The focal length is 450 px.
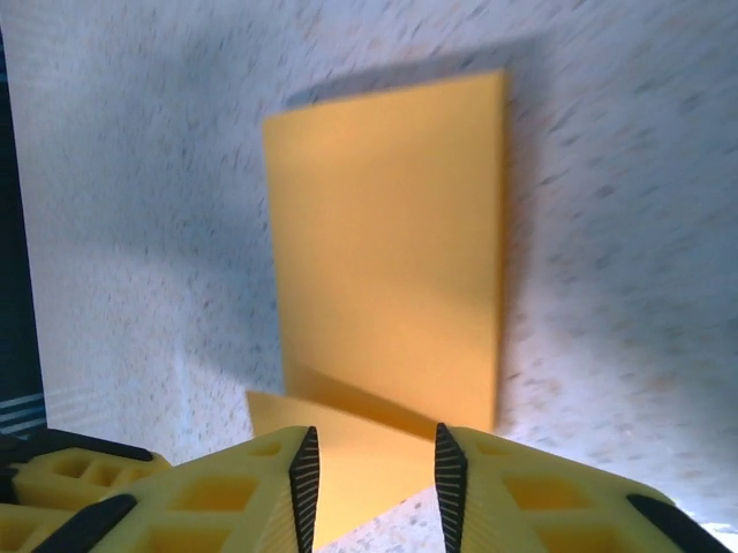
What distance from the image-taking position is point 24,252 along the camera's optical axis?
0.598m

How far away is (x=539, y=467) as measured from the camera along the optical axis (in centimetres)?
7.0

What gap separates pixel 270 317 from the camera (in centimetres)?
20.5

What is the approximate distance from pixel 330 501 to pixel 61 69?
42.6 cm

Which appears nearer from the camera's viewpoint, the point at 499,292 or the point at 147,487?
the point at 147,487

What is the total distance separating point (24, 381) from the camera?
614 mm

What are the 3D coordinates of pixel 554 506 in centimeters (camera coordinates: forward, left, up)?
(7.1, -2.9, -3.6)

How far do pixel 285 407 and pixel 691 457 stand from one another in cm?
14.9

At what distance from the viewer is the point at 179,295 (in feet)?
0.885

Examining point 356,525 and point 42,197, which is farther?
point 42,197

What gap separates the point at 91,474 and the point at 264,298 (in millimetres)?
93

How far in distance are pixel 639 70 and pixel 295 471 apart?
10.7 cm

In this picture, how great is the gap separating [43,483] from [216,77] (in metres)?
0.180

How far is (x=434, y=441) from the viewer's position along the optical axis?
0.473 feet

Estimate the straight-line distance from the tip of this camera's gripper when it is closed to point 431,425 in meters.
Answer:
0.055

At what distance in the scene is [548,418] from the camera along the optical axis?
12.0 cm

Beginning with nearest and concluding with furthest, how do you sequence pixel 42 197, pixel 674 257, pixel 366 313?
1. pixel 674 257
2. pixel 366 313
3. pixel 42 197

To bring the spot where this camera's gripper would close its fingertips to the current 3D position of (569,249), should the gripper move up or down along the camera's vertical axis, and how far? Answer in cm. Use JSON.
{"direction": "up", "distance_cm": 4.2}

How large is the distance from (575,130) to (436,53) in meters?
0.049

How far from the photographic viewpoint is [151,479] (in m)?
0.067

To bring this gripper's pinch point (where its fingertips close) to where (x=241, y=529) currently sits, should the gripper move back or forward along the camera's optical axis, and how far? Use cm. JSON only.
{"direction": "back", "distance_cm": 3.8}

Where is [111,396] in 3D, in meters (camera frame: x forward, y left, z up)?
(0.388, 0.225, -0.100)

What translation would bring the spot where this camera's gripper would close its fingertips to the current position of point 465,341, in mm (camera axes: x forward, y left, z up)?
(39, -26, 17)

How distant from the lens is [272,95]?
187 millimetres

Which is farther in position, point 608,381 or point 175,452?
point 175,452

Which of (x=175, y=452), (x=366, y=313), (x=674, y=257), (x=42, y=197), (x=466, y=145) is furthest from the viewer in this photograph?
(x=42, y=197)

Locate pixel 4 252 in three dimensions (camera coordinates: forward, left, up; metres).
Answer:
(0.582, 0.478, 0.037)
